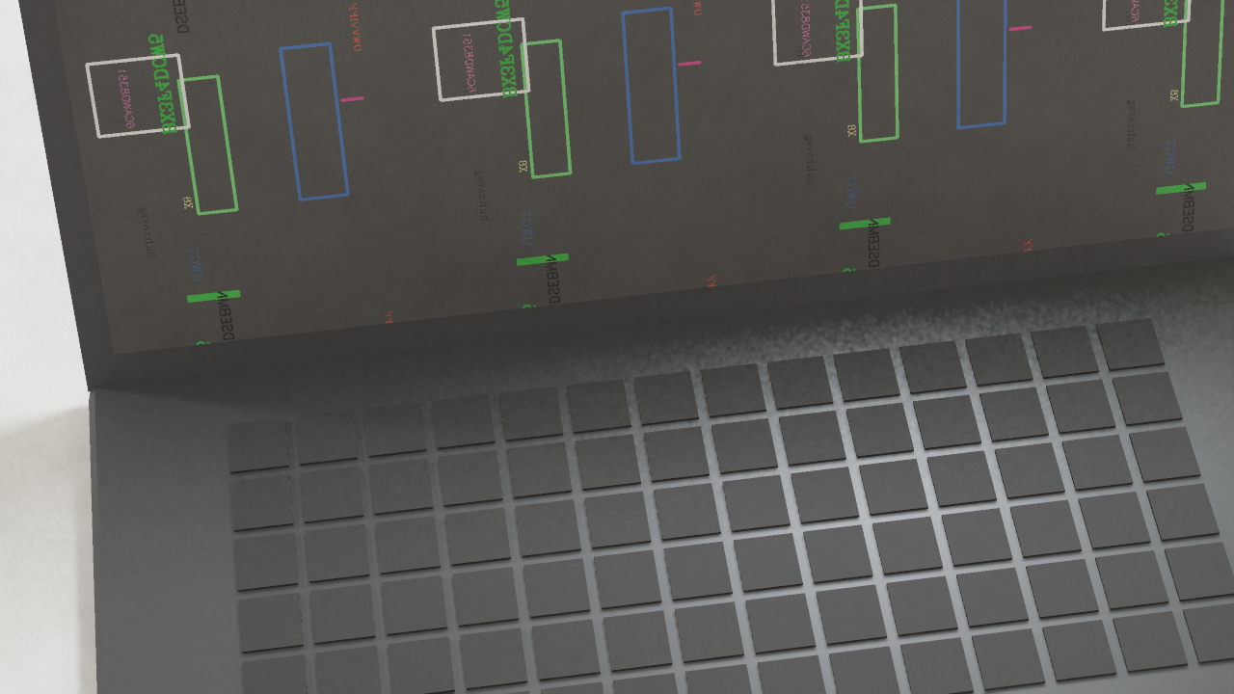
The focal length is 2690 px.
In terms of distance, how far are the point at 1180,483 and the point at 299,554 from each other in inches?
9.47

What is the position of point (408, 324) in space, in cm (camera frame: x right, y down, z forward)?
(-5.9, -0.6, 75.8)

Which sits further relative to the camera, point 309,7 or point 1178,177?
point 1178,177

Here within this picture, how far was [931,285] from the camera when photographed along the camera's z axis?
0.773 meters

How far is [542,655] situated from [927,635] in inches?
3.99

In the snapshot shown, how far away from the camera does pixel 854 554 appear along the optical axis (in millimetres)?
720

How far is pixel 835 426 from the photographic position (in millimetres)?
744

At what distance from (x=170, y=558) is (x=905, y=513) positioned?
19.9cm

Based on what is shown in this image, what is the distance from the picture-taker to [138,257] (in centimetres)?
73.7

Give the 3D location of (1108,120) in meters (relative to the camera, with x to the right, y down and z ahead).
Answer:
(0.138, -0.064, 0.755)

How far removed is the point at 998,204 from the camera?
0.763 meters

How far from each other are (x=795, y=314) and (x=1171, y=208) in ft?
0.368

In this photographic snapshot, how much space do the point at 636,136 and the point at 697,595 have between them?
12.8cm

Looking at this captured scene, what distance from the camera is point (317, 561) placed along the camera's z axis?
2.359 feet

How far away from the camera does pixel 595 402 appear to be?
74.9 cm

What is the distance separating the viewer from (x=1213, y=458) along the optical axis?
73.9cm

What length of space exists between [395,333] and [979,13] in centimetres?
18.5

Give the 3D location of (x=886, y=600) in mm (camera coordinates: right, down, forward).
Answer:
(71, 67, 712)

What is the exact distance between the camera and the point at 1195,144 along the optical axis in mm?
762
